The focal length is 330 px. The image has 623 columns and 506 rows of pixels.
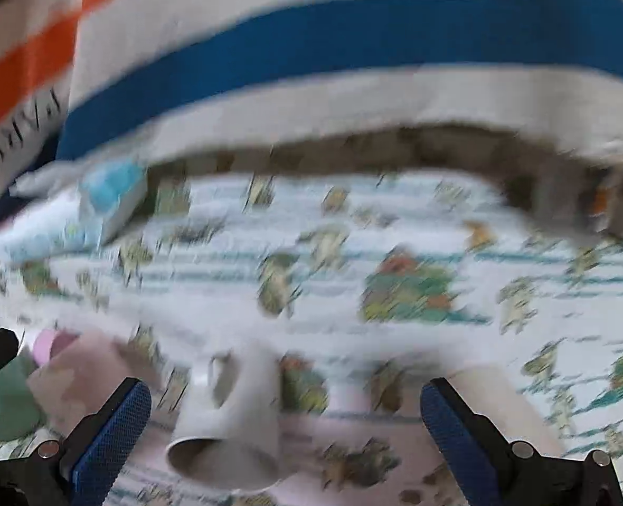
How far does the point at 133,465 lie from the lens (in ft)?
0.68

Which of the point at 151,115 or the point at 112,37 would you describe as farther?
the point at 151,115

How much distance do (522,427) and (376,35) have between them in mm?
290

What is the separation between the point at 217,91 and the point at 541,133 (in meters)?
0.25

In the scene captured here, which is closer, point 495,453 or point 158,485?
point 495,453

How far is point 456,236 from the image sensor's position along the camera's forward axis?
223mm

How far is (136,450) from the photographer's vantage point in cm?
22.1

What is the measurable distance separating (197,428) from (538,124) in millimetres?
303

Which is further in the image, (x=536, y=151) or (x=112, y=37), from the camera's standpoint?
(x=536, y=151)

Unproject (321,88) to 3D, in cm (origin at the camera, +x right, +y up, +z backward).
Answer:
(0.9, 12.4, -22.2)

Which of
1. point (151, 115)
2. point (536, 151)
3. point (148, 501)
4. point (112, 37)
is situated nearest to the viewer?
point (148, 501)

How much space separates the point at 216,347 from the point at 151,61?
0.27 metres

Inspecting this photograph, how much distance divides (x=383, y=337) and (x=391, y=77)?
20.4 centimetres

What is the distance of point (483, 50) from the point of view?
0.603 feet

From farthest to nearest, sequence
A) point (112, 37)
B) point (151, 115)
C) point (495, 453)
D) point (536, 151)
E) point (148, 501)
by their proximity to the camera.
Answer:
1. point (536, 151)
2. point (151, 115)
3. point (112, 37)
4. point (148, 501)
5. point (495, 453)

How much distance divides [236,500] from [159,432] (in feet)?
0.34

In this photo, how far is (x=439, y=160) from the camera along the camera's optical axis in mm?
335

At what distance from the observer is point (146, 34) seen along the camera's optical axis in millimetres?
211

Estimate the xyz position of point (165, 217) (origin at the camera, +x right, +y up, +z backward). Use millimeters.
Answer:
(-152, 40, -316)

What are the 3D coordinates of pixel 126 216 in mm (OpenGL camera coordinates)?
(-190, 42, -296)

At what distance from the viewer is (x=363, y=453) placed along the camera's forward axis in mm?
224

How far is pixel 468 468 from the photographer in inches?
2.62

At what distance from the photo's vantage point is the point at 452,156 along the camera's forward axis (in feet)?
1.10
